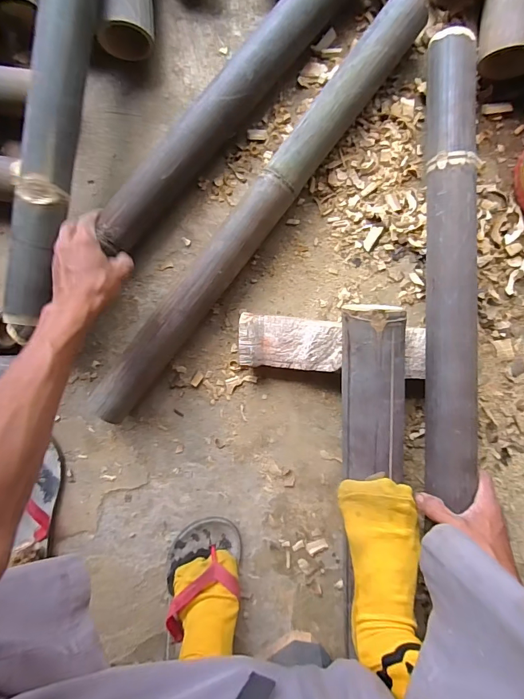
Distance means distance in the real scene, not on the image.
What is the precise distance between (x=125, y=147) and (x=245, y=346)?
333 millimetres

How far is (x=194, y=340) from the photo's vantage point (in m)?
0.56

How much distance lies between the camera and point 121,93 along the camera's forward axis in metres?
0.54

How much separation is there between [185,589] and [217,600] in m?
0.05

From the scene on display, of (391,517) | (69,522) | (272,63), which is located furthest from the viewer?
(69,522)

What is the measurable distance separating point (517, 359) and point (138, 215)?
1.784 feet

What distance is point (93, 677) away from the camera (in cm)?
33.6

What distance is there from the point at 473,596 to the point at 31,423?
0.33 m

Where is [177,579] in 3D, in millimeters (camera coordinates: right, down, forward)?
(-117, 319, 572)

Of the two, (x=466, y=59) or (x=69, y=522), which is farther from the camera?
(x=69, y=522)

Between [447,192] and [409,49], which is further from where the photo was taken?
[409,49]

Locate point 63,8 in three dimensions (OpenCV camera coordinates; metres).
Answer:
(-0.219, -0.377, 0.420)

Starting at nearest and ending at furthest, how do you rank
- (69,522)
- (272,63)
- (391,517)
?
(391,517) → (272,63) → (69,522)

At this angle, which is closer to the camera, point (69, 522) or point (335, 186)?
point (335, 186)

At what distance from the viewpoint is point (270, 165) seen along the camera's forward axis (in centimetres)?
48.4

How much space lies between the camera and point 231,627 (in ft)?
1.71

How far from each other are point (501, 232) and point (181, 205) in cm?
44.4

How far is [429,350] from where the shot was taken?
1.550 feet

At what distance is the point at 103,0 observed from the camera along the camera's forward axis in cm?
46.6

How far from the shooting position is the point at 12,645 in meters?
0.35

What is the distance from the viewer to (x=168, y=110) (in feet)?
1.78

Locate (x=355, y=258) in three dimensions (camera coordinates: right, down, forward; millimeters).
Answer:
(131, -128, 540)

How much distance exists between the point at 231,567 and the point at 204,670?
17.5 centimetres
